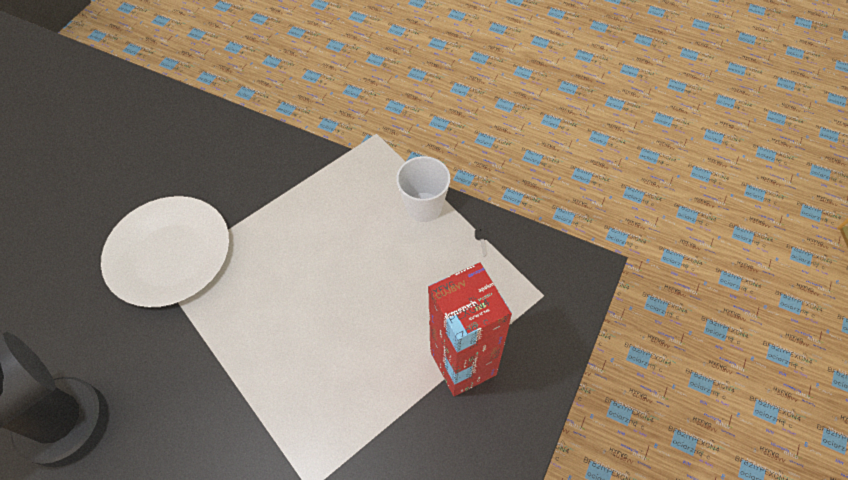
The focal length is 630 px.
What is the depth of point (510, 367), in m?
0.884
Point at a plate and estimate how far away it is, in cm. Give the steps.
Location: (164, 251)
Endpoints: (105, 281), (224, 221)
Apparent size = sqrt((224 - 105)^2 + (281 - 221)^2) = 133 px
Real size ≈ 19.2 cm
Distance = focal length * real size / apparent size = 630 * 19.2 / 133 = 90.9 cm
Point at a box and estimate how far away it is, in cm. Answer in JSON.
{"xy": [467, 327], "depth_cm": 68.2}
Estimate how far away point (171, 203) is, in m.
1.010
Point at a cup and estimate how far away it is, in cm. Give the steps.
Location: (423, 185)
Endpoints: (423, 157), (423, 221)
Apparent size = 221 - 157 = 64 px
Real size ≈ 9.9 cm
Distance = focal length * real size / apparent size = 630 * 9.9 / 64 = 97.5 cm
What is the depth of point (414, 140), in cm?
191.5
